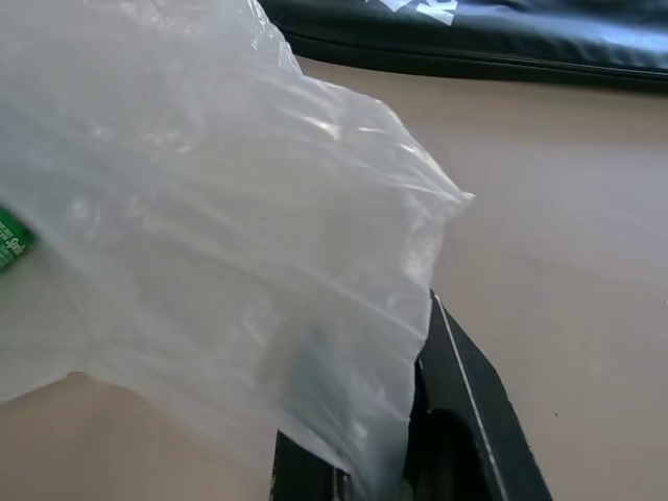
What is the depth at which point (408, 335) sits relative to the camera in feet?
0.228

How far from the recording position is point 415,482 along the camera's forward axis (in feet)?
0.214

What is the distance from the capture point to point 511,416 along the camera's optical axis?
0.061m

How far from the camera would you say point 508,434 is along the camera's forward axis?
58 millimetres

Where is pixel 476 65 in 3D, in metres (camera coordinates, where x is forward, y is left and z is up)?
(0.316, -0.114, 0.143)

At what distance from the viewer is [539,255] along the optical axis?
0.678 feet

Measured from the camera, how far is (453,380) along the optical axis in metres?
0.063

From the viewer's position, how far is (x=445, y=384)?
0.206 feet

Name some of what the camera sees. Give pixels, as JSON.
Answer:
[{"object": "film", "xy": [261, 210]}]

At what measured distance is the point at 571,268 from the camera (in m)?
0.201
